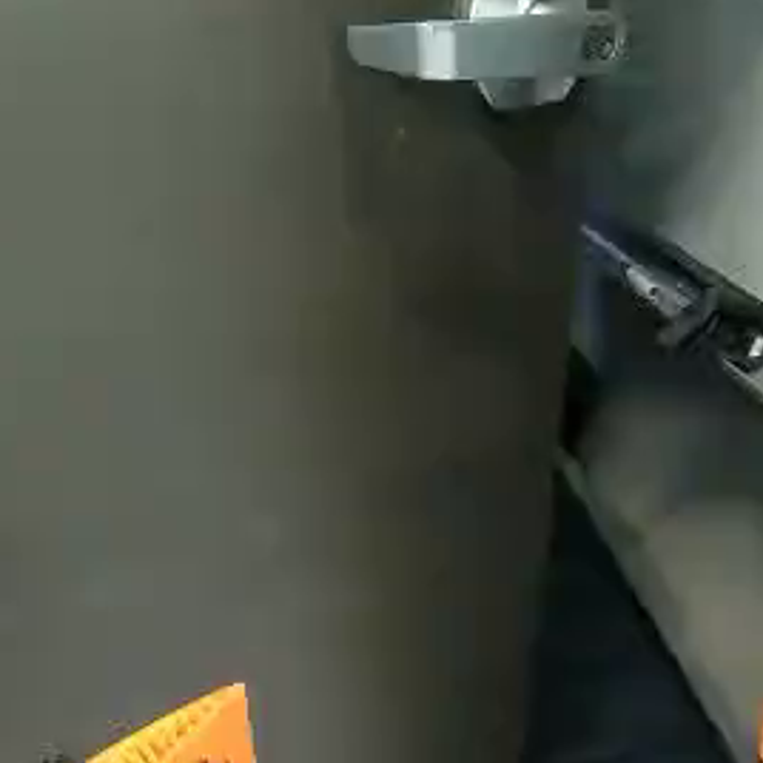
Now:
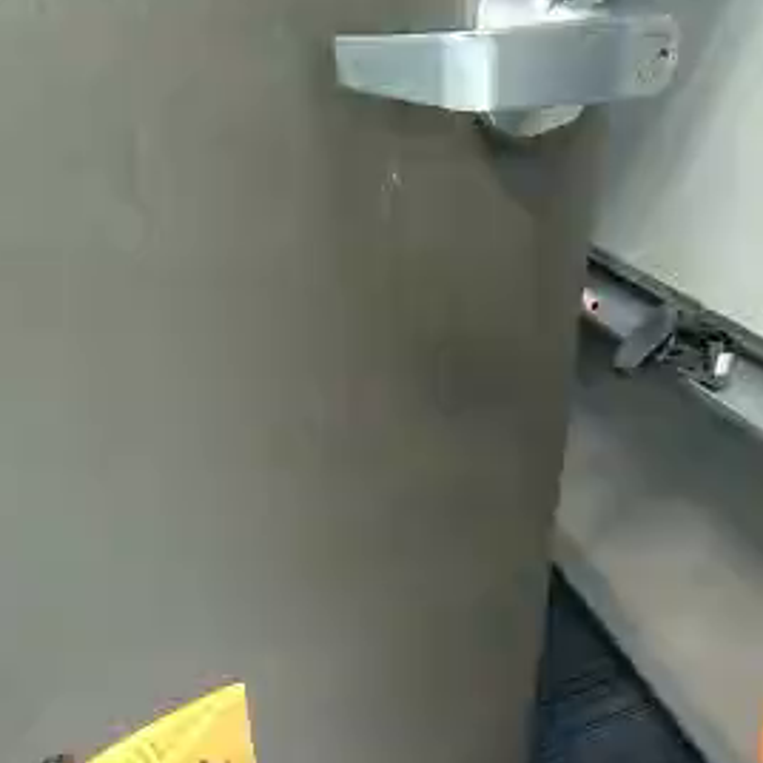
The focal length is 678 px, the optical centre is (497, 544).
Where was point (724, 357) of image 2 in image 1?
[760, 341]
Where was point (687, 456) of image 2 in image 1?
[734, 445]
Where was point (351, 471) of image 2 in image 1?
[360, 370]
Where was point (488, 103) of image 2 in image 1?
[452, 72]
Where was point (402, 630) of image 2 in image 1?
[404, 523]
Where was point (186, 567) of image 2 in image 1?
[224, 421]
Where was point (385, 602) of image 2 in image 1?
[389, 492]
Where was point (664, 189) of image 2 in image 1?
[721, 181]
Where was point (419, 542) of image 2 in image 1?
[421, 446]
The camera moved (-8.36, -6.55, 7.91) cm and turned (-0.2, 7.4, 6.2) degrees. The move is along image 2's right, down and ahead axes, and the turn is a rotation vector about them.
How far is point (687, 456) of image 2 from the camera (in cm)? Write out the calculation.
Match in image 1: (734, 445)
Lens distortion: small
With the camera's turn undone = (734, 445) rotated by (0.2, -7.4, -6.2) degrees = (628, 426)
Parallax in x = 628 − 687 = -59 px
Pixels from centre = 628 − 497 = 131 px
Depth = (focal length × move right − pixels from centre × move ahead) / parallax = (678 × (-8.36) − 131 × 7.91) / (-59) = (-5668.08 − 1036.21) / (-59) = -6704.29 / (-59) = 113.6 cm
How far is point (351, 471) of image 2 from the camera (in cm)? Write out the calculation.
Match in image 1: (360, 370)
Lens distortion: small
With the camera's turn undone = (360, 370) rotated by (0.2, -7.4, -6.2) degrees = (247, 382)
Parallax in x = 247 − 351 = -104 px
Pixels from centre = 247 − 497 = -250 px
Depth = (focal length × move right − pixels from centre × move ahead) / parallax = (678 × (-8.36) − (-250) × 7.91) / (-104) = (-5668.08 − (-1977.5)) / (-104) = -3690.58 / (-104) = 35.5 cm
